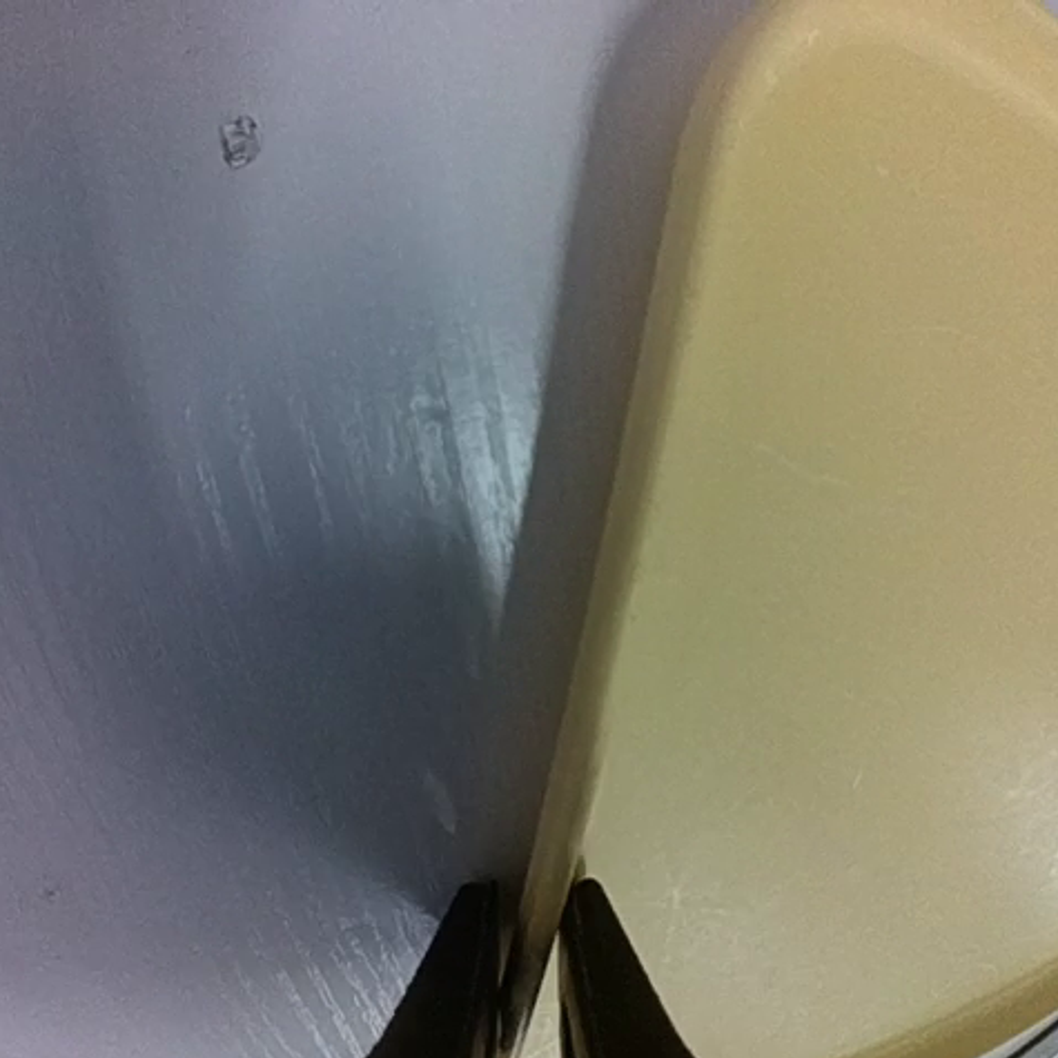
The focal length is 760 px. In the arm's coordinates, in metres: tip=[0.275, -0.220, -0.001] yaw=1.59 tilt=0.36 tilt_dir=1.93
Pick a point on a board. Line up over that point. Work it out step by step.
Board: pixel (916, 557)
Where the gripper would land: (542, 904)
Error right in the image ≈ 0.056 m
Error up in the image ≈ 0.042 m
Image right, in the arm's axes = (cos(yaw), sin(yaw)) = (cos(1.59), sin(1.59)) = (-0.019, 1.000)
Image up, in the arm's axes = (-sin(yaw), cos(yaw)) = (-1.000, -0.019)
Move = error right × image right + error up × image up = 0.056 × (-0.019, 1.000) + 0.042 × (-1.000, -0.019) = (-0.043, 0.055) m
Goal = tip + move = (0.275, -0.220) + (-0.043, 0.055) = (0.232, -0.165) m
Length of the move = √((-0.043)² + 0.055²) = 0.070 m
Lined up to begin with (within 0.02 m)? 0.070 ≥ 0.02, so no
